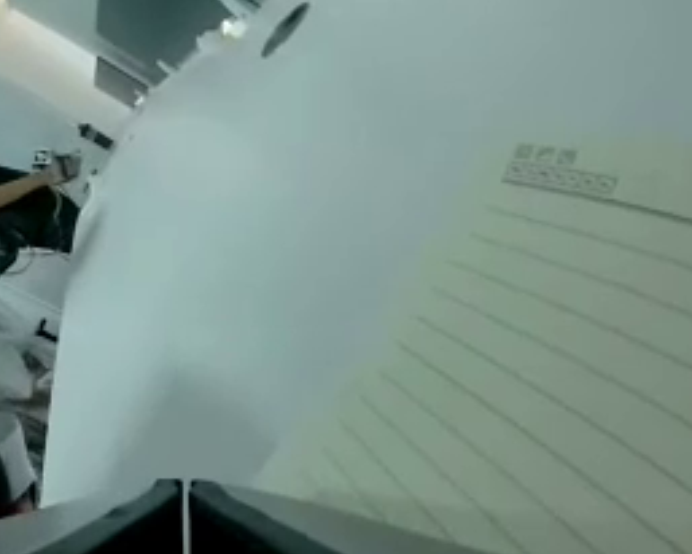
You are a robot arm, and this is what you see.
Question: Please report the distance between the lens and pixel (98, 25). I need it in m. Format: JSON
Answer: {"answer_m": 0.841}

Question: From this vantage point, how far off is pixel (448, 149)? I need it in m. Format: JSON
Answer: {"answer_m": 0.191}

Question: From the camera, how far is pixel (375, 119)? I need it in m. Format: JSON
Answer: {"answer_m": 0.242}

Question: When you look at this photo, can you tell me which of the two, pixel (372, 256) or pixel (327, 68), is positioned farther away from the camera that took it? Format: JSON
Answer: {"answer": "pixel (327, 68)"}

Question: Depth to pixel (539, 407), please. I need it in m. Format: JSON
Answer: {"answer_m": 0.113}

